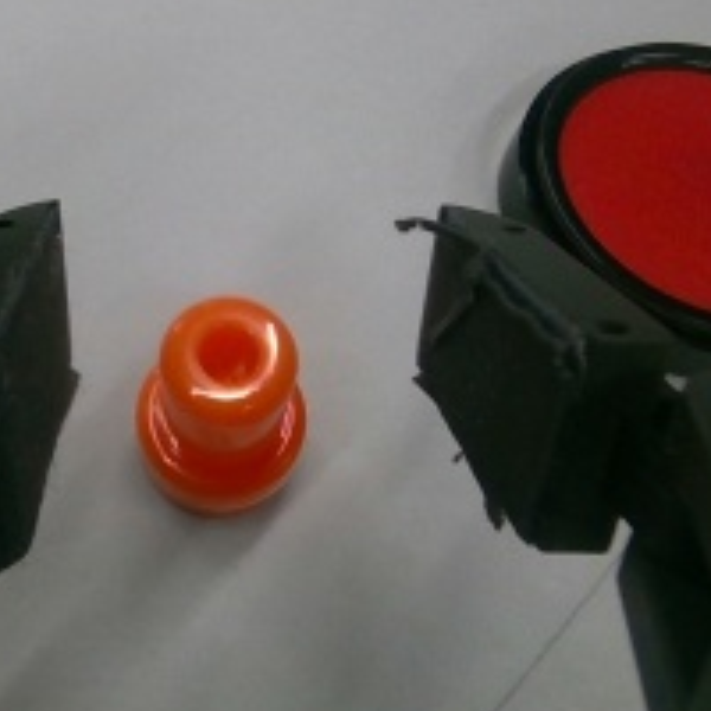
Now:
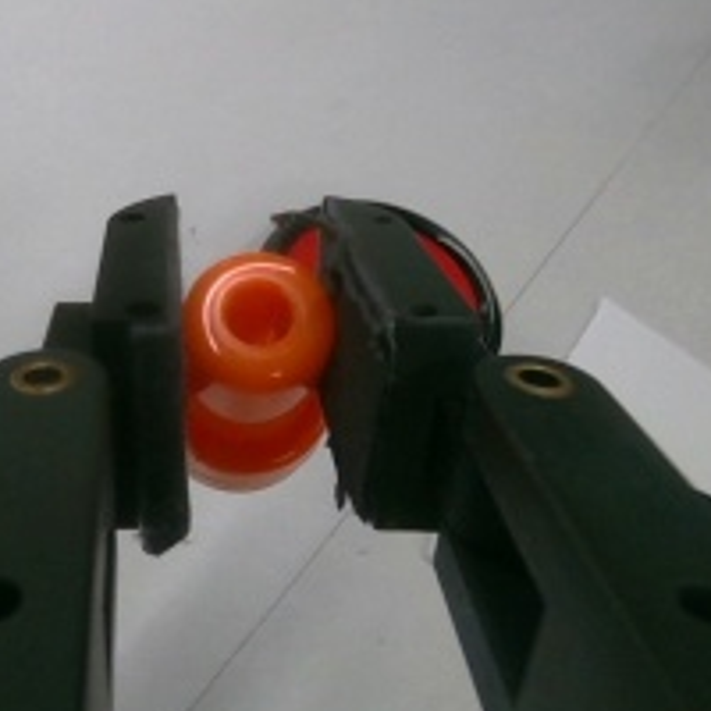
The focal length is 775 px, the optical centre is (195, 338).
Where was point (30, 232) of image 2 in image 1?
[194, 87]
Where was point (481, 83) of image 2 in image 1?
out of view
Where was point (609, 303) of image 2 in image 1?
out of view
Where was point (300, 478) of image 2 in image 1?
hidden
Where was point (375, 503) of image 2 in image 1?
on the gripper
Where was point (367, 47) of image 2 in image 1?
out of view
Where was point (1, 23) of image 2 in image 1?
out of view
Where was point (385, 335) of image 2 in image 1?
on the gripper
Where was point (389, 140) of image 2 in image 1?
out of view
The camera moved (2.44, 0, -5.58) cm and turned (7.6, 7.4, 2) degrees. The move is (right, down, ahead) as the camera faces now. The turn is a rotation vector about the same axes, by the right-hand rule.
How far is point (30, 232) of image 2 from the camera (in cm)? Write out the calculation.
Same point in image 1: (194, 87)
Lens distortion: small
With the camera's turn undone = (194, 87) rotated by (-7.6, -7.4, -2) degrees = (88, 197)
Disparity in x = 88 − 30 = 58 px
Pixels from centre = 88 − 195 = -107 px
Depth = (focal length × move right − pixels from centre × move ahead) ÷ disparity = (775 × 2.44 − (-107) × (-5.58)) ÷ 58 = (1891 − 597.06) ÷ 58 = 1293.94 ÷ 58 = 22.3 cm
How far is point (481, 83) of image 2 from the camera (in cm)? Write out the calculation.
Same point in image 1: out of view, so can't triangulate
Depth ≈ 28.5 cm
